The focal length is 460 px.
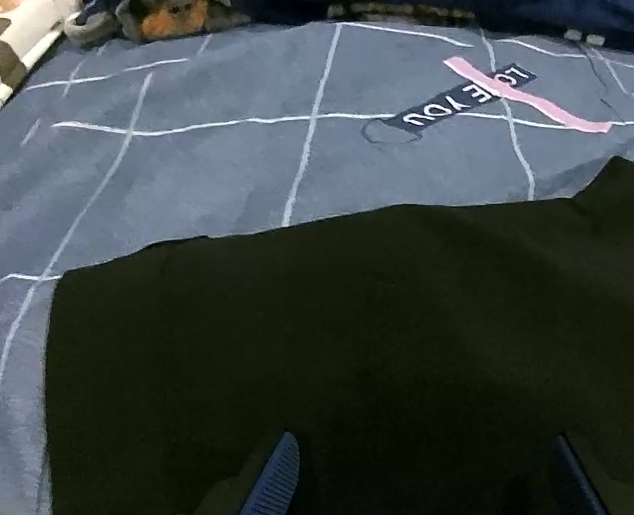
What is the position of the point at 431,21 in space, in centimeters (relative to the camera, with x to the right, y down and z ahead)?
(8.7, -20.8, 35.2)

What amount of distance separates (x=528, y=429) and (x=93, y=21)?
0.513m

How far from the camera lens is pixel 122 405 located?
0.419ft

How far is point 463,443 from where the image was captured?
119 millimetres

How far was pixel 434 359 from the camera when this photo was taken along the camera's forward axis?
0.134 m

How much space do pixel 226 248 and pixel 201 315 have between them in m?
0.029

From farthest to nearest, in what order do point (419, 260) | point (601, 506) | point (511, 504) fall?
1. point (419, 260)
2. point (511, 504)
3. point (601, 506)

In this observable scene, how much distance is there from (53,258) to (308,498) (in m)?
0.177

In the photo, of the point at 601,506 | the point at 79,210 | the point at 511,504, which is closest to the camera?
the point at 601,506

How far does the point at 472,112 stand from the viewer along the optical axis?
0.269 m

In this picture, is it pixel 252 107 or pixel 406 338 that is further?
pixel 252 107

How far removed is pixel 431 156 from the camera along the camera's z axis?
0.241m

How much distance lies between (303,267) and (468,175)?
0.121m

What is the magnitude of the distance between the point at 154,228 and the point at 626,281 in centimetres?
21.8

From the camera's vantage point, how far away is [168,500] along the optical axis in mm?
111

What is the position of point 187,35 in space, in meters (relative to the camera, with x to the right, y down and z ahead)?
(-0.126, -0.201, 0.371)

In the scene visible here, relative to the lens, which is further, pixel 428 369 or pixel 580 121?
pixel 580 121

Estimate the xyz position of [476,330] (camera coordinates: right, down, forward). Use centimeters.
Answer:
(5.2, 2.3, 14.0)

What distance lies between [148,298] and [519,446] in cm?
12.8

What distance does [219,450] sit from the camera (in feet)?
0.394

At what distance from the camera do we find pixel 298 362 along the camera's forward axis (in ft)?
0.445

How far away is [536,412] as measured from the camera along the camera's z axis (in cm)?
12.2

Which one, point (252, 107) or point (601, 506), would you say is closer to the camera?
point (601, 506)
